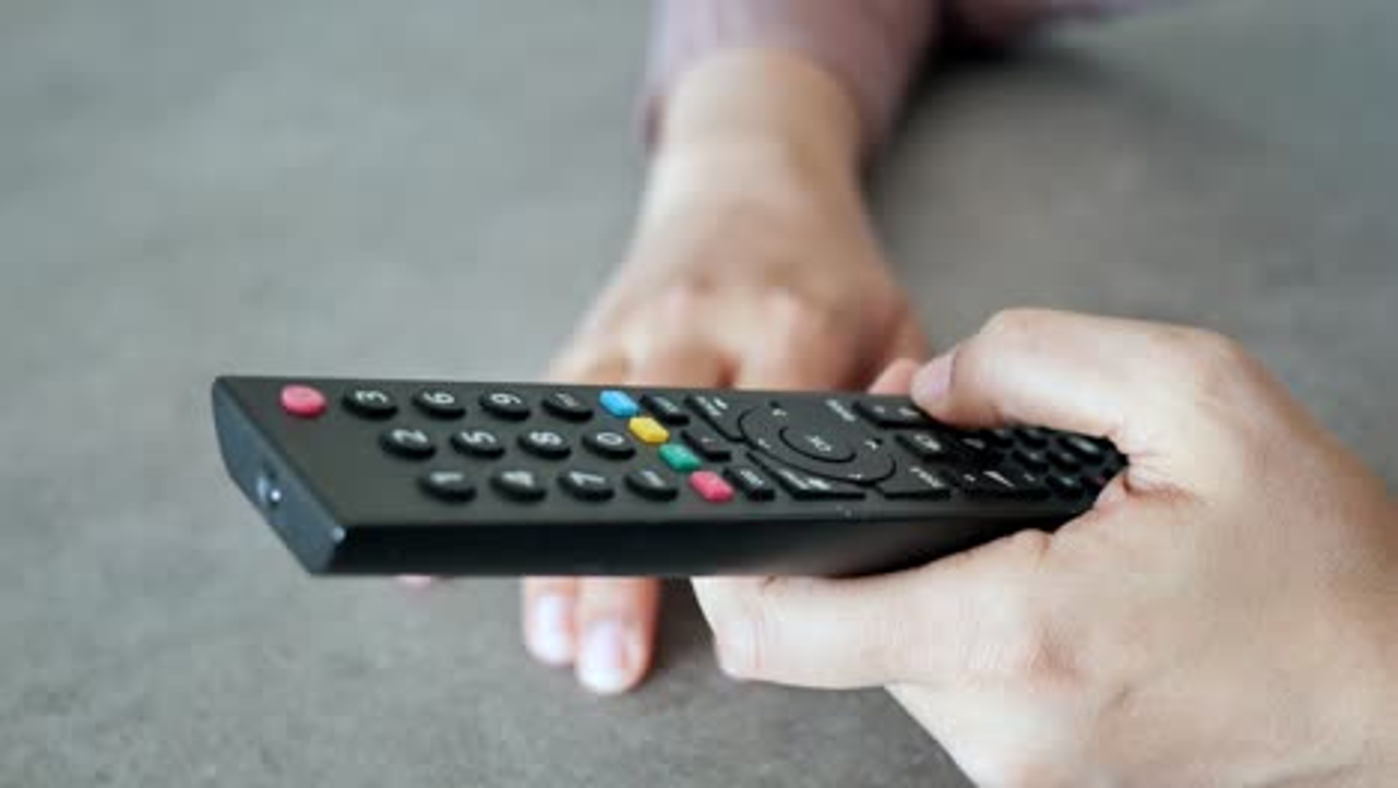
measured depth of the black tv remote control: 46.5 centimeters
